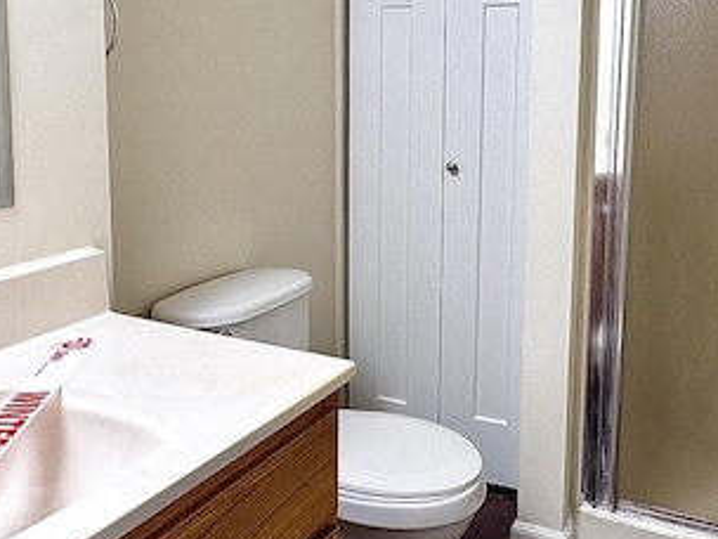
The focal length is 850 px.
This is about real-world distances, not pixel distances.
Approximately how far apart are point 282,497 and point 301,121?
1.46 m

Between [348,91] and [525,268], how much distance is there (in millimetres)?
798

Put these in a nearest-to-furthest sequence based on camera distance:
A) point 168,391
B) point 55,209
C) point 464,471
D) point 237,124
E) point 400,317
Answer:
1. point 168,391
2. point 55,209
3. point 464,471
4. point 237,124
5. point 400,317

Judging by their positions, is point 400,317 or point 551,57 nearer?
point 551,57

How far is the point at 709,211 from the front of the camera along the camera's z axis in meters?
2.03

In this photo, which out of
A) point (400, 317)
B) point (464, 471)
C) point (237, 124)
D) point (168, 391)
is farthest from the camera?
point (400, 317)

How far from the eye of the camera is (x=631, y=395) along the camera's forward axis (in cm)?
219

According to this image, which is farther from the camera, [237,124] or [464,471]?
[237,124]

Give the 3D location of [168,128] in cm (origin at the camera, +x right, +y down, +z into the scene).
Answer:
(-43, -32, 193)

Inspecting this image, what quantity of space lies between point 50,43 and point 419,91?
1302 mm

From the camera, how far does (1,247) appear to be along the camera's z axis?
1.30 meters

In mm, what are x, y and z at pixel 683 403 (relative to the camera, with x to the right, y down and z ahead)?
(804, 323, 2159)

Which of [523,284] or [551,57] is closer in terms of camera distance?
[551,57]

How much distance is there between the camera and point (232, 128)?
2.14 meters

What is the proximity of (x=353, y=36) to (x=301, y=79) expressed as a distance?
9.7 inches

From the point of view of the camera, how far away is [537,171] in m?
2.04

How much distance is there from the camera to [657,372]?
216 centimetres

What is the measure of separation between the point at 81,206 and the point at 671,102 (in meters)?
1.37

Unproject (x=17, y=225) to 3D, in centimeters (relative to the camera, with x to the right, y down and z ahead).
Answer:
(-52, -7, 132)

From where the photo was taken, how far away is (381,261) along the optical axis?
262 centimetres

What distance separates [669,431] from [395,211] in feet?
3.14

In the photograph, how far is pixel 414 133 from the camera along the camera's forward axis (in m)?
2.48

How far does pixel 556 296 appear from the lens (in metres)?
2.09
